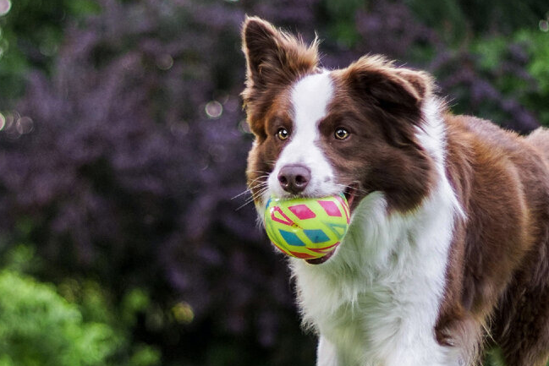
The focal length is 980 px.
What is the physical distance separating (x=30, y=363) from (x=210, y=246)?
2040mm

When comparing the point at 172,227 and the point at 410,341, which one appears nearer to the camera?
the point at 410,341

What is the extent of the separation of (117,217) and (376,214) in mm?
6253

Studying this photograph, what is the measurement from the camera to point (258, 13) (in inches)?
402

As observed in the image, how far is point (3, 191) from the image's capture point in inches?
415

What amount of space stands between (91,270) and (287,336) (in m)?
2.23

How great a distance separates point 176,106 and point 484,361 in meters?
6.07

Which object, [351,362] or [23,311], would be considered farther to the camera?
[23,311]

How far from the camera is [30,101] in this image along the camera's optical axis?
1017 cm

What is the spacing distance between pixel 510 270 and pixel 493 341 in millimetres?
426

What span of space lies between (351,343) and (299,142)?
0.88m

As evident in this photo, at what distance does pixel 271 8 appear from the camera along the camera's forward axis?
10.2 metres

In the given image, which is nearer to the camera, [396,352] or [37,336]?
[396,352]

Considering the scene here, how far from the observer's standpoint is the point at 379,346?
152 inches

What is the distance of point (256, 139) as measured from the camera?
4225mm

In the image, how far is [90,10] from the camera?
470 inches

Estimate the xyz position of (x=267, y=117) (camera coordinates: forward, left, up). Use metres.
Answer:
(4.00, 0.03, 0.26)

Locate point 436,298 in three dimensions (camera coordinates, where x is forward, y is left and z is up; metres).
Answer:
(3.78, -0.63, -0.45)

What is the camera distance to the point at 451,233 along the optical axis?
3.88m

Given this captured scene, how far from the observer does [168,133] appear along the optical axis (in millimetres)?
9805

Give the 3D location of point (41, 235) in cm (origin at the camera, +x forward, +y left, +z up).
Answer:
(1016, 234, -54)
